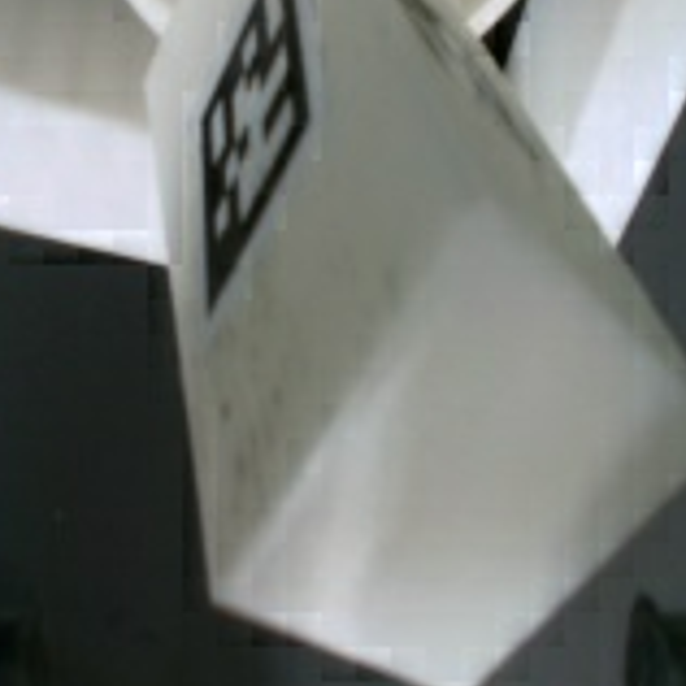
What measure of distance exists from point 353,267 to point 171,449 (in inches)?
6.83

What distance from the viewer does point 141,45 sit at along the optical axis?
138mm

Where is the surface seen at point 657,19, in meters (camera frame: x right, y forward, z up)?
(0.058, 0.132, 0.034)

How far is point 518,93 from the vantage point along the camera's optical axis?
0.541ft

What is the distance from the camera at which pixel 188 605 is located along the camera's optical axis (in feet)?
0.860

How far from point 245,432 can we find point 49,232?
0.090m

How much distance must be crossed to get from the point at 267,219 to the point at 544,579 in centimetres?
3.5

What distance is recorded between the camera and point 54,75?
12.8cm

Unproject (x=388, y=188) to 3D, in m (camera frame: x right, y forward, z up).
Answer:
(0.004, 0.056, 0.007)

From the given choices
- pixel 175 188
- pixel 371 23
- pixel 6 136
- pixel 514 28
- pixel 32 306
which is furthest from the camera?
pixel 32 306

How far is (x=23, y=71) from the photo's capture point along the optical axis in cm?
12.6

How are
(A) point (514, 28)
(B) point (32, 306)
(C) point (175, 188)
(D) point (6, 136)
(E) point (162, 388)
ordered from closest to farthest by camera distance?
1. (C) point (175, 188)
2. (D) point (6, 136)
3. (A) point (514, 28)
4. (B) point (32, 306)
5. (E) point (162, 388)

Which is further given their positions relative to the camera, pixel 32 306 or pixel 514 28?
pixel 32 306

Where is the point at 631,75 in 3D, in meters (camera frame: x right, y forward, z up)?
(0.056, 0.137, 0.029)

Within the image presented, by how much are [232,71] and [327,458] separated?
38mm

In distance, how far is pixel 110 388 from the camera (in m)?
0.205

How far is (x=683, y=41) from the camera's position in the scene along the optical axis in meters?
0.134

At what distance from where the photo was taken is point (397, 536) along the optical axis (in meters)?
0.064

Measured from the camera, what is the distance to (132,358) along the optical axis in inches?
7.88

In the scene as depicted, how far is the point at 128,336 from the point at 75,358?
17mm

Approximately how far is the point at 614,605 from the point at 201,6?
9.98 inches

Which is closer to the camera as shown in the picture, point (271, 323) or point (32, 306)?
point (271, 323)

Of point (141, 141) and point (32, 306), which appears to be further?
point (32, 306)
